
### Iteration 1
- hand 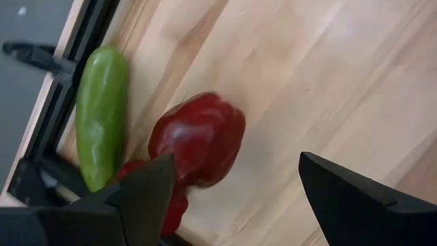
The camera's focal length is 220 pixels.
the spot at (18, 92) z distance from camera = 25.6 centimeters

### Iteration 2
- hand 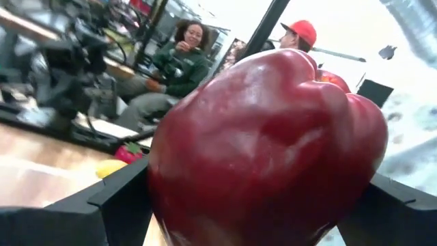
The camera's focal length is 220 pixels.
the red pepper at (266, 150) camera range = 5.5 centimeters
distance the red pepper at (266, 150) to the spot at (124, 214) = 5.0 centimeters
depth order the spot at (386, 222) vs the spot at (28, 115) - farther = The spot at (28, 115)

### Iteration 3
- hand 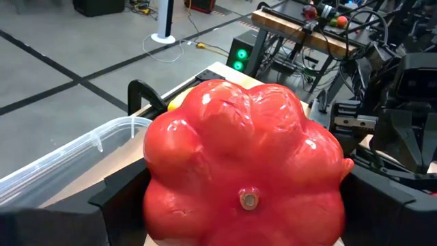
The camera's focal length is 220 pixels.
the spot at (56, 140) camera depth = 134.8 centimeters
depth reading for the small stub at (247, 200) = 7.1 centimeters
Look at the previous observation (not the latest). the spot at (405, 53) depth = 276.2 centimeters
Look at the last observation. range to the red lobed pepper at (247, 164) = 7.1 centimeters
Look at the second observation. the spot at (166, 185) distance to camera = 6.7 centimeters
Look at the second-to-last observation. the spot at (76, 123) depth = 61.8 centimeters
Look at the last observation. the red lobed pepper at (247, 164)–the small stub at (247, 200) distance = 1.2 centimeters
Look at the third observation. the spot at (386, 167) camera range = 46.9 centimeters
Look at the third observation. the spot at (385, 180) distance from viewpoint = 7.5 centimeters
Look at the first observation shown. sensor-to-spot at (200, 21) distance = 21.0 centimeters
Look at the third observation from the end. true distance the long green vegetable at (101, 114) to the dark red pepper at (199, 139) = 11.0 centimeters
